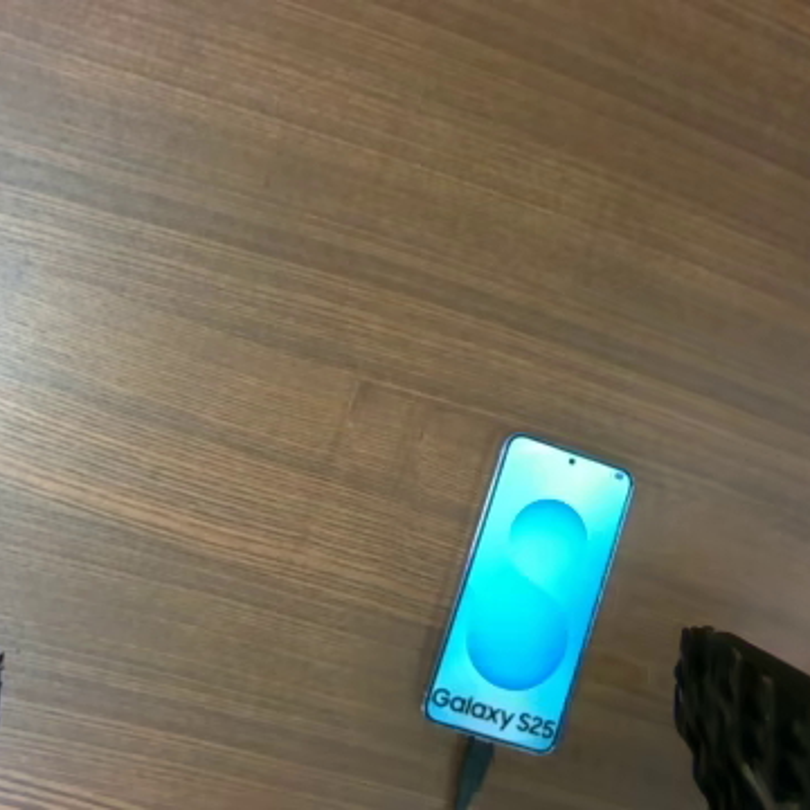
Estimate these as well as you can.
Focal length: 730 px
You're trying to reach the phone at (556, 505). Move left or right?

Right

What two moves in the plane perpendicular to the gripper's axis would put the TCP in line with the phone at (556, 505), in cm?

10.3 cm to the right, 13.1 cm down

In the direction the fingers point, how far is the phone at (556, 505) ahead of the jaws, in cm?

23.4 cm

